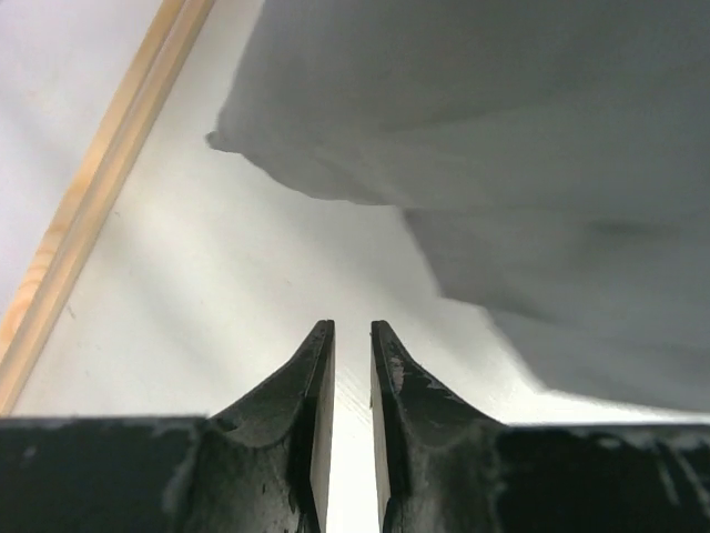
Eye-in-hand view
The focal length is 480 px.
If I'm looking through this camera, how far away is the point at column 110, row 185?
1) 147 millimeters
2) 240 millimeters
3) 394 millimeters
3
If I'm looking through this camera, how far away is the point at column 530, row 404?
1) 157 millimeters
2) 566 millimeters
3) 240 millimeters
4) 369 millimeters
4
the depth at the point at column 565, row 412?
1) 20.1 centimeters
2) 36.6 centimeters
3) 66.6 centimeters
2
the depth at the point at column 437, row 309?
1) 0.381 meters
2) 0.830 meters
1
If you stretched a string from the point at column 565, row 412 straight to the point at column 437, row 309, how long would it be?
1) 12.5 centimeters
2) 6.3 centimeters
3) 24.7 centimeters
1
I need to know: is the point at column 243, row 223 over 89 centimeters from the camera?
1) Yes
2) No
2
